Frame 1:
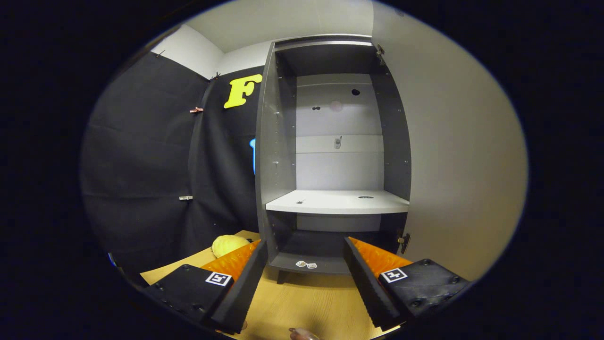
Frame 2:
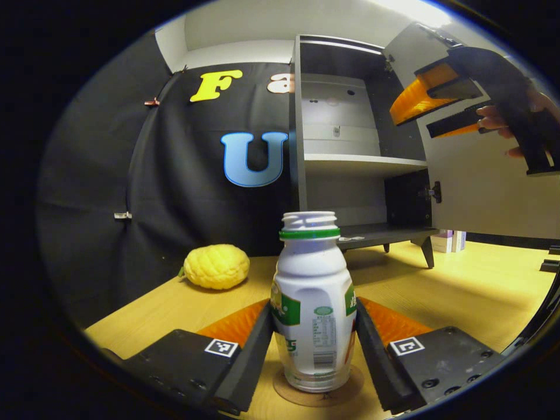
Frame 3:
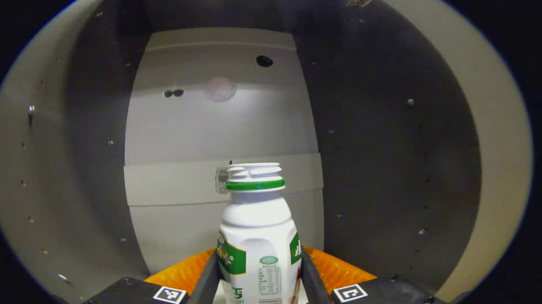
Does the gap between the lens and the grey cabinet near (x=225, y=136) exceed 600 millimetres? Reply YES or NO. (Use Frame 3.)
NO
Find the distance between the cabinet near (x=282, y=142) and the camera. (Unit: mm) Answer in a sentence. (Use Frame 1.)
The z-distance from the camera to the cabinet near (x=282, y=142) is 462 millimetres.
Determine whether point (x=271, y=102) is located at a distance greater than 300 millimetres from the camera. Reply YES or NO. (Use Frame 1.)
YES
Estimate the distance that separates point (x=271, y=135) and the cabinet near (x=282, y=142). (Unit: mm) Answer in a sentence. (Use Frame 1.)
The cabinet near (x=282, y=142) lies at a distance from point (x=271, y=135) of about 86 millimetres.
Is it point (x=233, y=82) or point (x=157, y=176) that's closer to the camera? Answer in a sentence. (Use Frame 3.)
Out of point (x=233, y=82) and point (x=157, y=176), closest to the camera is point (x=157, y=176).
